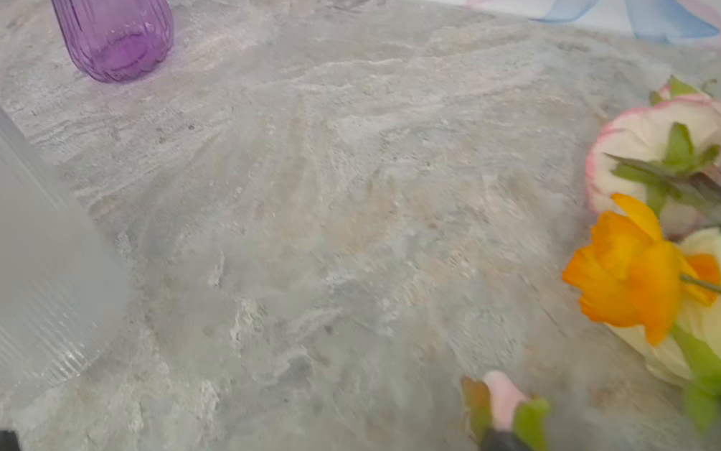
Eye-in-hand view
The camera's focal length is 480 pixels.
Q1. I'd like to know how much farther the spot at pixel (473, 2) is than the spot at pixel (95, 383) from where the camera is.
A. 228 millimetres
B. 342 millimetres
A1. A.

Q2. Is the spot at pixel (358, 106) nearer than 590 millimetres to the camera or not?
A. No
B. Yes
A2. B.

Q3. quick check: the spot at pixel (507, 251) or the spot at pixel (578, 74) closer to cam?
A. the spot at pixel (507, 251)
B. the spot at pixel (578, 74)
A3. A.

